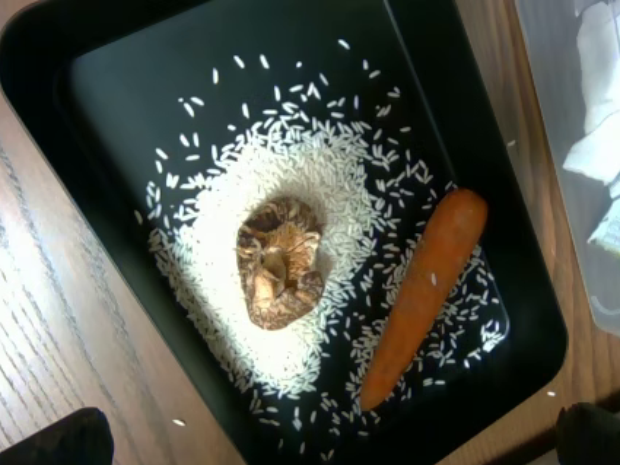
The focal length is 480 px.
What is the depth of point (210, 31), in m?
0.221
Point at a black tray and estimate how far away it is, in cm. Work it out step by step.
Location: (409, 31)
Edges: (139, 298), (478, 76)
Size in pixels = sqrt((478 - 139)^2 + (298 - 76)^2) = 405 px
Physical size: about 19.6 cm
Depth = focal length * physical size / size in pixels = 480 * 19.6 / 405 = 23.2 cm
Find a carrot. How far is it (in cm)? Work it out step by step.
Location: (447, 242)
Edges: (364, 408), (472, 193)
Size in pixels = sqrt((472 - 364)^2 + (408 - 193)^2) = 241 px
Physical size: about 13.4 cm
Depth = focal length * physical size / size in pixels = 480 * 13.4 / 241 = 26.7 cm
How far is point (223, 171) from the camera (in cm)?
23.3
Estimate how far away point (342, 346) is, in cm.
27.1
